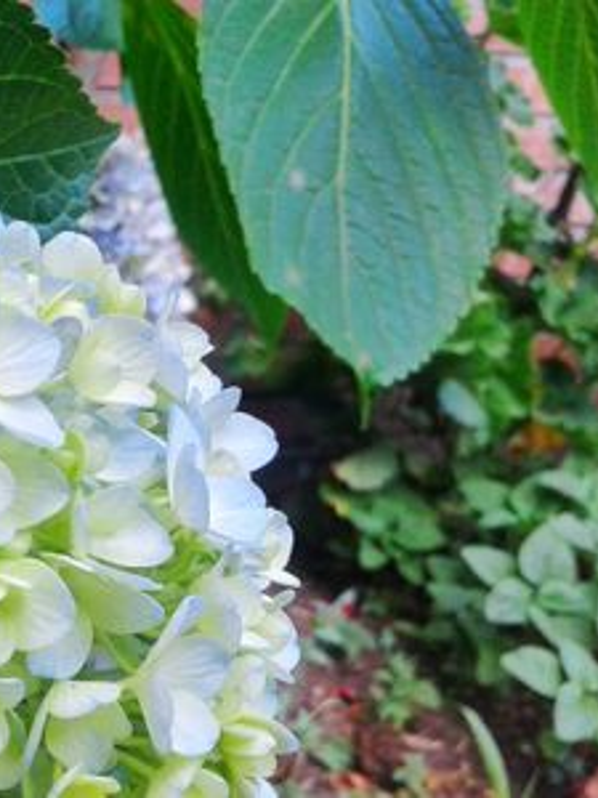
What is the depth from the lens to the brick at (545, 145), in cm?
246.1
